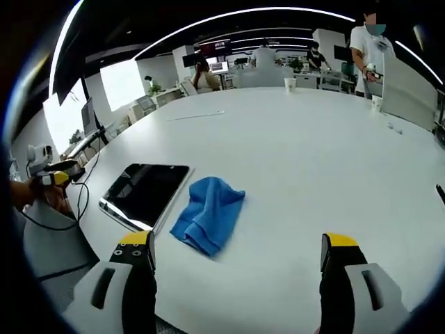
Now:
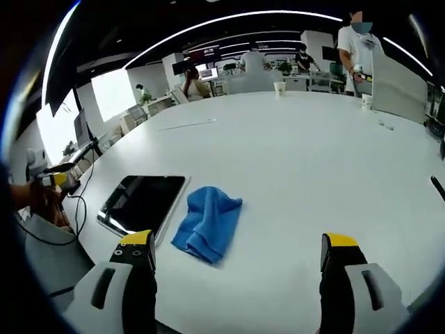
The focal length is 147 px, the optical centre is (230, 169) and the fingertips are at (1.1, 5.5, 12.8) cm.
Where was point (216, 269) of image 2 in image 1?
[214, 262]
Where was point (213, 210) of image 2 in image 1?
[214, 201]
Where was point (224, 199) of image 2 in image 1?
[227, 191]
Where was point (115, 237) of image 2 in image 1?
[117, 225]
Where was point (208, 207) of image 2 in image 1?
[210, 198]
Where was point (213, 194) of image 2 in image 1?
[216, 185]
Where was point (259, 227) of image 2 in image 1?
[260, 221]
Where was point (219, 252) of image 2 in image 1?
[218, 244]
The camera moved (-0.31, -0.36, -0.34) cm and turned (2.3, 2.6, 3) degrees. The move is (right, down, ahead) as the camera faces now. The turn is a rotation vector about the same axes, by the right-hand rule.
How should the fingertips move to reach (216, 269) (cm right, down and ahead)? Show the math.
Match in image 1: (214, 262)
Lens distortion: too large to triangulate
Estimated depth ≈ 14.3 cm
Right of the camera ≈ -1.6 cm
Down from the camera ≈ 11.8 cm
Offset = (right, down, depth) − fingertips = (-1.6, 11.8, 14.3) − (1.1, 5.5, 12.8) = (-2.7, 6.3, 1.5) cm
Is that point where the fingertips would close? no
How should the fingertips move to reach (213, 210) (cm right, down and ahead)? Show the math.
Match in image 1: (214, 201)
Lens distortion: small
With the camera's turn undone = (214, 201) rotated by (-2.3, -2.6, -3) degrees = (209, 208)
Shift in x = 209 − 213 = -4 px, too small to triangulate
Estimated depth ≈ 19.2 cm
Right of the camera ≈ -2.3 cm
Down from the camera ≈ 5.5 cm
Offset = (right, down, depth) − fingertips = (-2.3, 5.5, 19.2) − (1.1, 5.5, 12.8) = (-3.4, 0.0, 6.4) cm
Is that point where the fingertips would close? no
